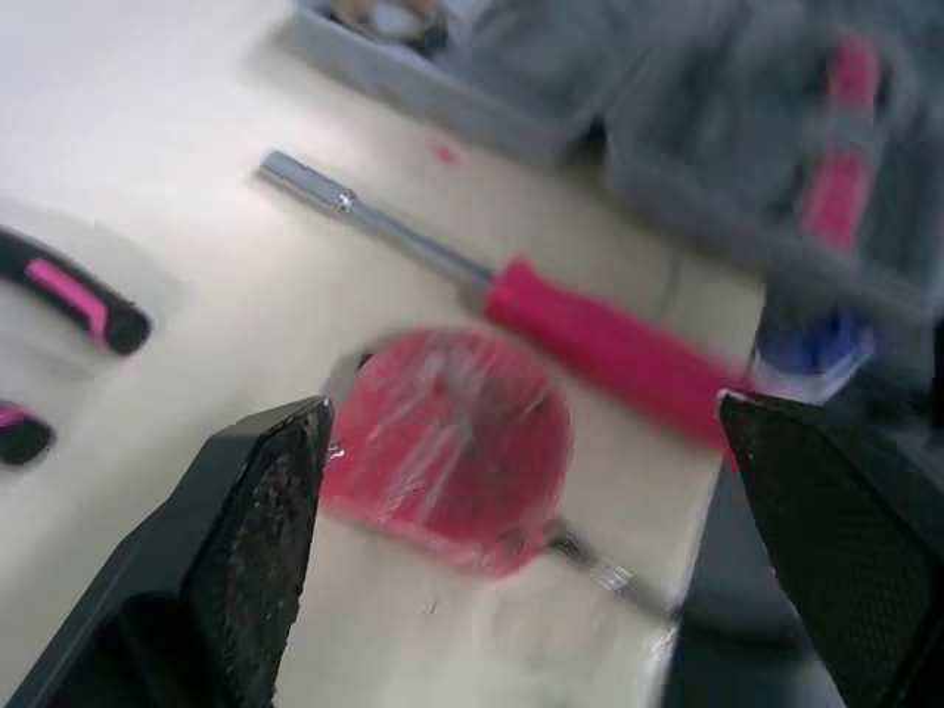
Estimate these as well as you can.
- object width the tape measure located at (450, 447): 2.2 inches
